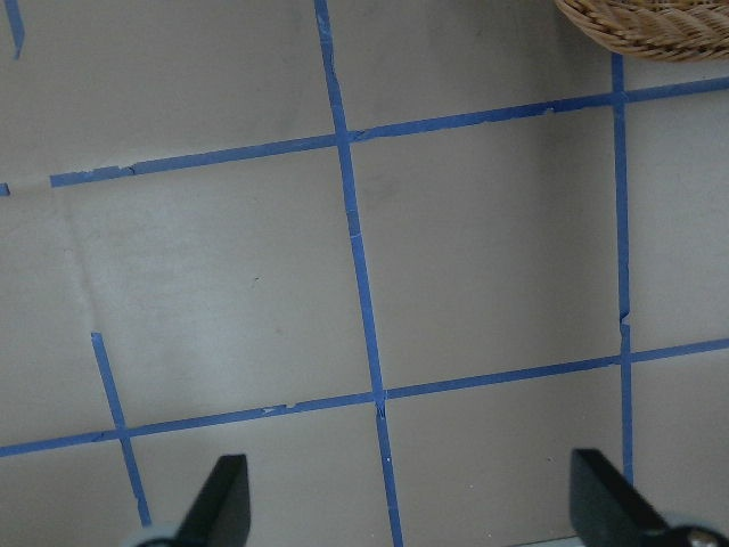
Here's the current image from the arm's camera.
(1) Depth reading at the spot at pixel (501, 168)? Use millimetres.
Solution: The spot at pixel (501, 168) sits 455mm from the camera.
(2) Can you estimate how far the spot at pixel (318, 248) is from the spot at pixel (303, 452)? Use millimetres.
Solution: Measured in 3D, the distance from the spot at pixel (303, 452) to the spot at pixel (318, 248) is 200mm.
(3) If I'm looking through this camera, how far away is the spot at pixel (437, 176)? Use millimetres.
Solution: The estimated depth of the spot at pixel (437, 176) from the camera is 454mm.
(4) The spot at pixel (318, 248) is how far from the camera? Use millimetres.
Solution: In this image, the depth of the spot at pixel (318, 248) is roughly 465mm.
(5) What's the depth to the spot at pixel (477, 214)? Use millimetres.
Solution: Looking through the camera, the spot at pixel (477, 214) is about 463mm away.
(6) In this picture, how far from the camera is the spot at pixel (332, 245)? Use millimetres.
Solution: From the viewpoint of this photo, the spot at pixel (332, 245) is 465mm away.
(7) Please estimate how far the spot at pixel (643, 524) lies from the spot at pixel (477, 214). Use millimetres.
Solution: The spot at pixel (643, 524) and the spot at pixel (477, 214) are 371mm apart.
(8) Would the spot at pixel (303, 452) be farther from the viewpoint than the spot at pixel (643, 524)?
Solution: yes
